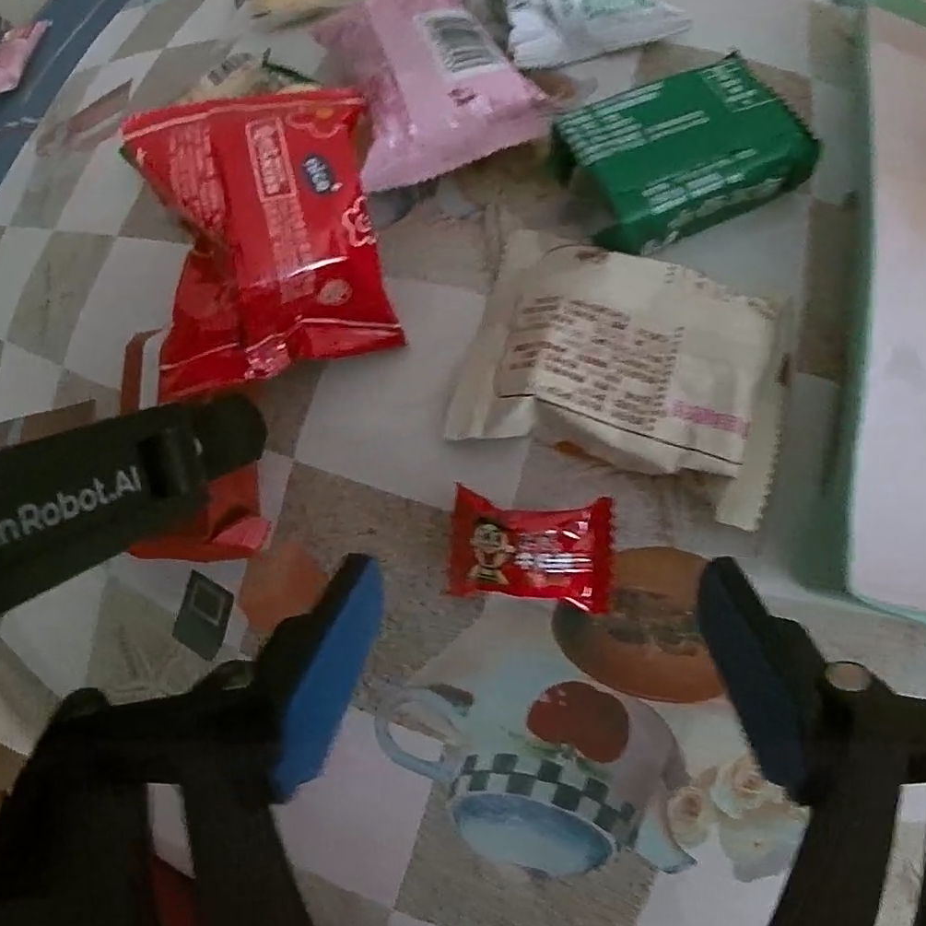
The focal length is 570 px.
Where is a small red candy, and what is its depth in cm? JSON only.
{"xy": [530, 542], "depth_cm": 13.0}
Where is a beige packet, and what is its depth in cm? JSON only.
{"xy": [617, 362], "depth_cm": 13.5}
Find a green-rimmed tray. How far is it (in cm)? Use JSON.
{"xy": [861, 314], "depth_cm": 12.7}
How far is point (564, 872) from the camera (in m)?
0.119
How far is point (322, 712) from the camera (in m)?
0.074
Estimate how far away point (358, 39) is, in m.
0.156
